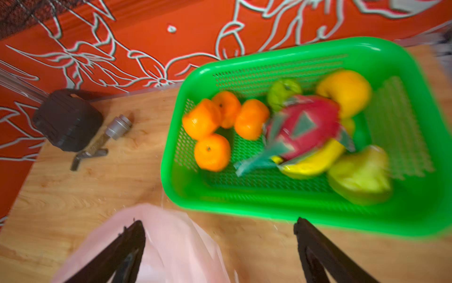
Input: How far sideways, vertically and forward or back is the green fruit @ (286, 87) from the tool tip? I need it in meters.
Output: Right 0.125 m, up 0.032 m, forward 0.238 m.
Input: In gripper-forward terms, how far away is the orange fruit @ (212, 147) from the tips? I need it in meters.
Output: 0.205 m.
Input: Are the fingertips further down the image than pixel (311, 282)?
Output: No.
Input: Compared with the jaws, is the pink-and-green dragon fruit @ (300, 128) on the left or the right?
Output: Right.
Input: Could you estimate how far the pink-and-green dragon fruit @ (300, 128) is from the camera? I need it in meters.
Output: 0.226 m.
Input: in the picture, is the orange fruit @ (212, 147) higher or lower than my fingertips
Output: Higher.
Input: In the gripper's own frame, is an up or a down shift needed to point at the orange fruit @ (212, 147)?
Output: Down.
